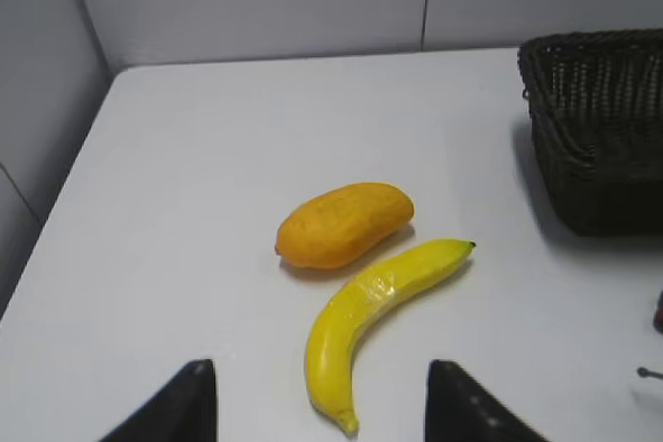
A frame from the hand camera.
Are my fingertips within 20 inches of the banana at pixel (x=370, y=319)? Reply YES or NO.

YES

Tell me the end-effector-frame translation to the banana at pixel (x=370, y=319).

right: 1.6 inches / down: 4.3 inches / forward: 9.9 inches

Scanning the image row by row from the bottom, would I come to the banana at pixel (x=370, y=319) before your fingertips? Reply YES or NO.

NO

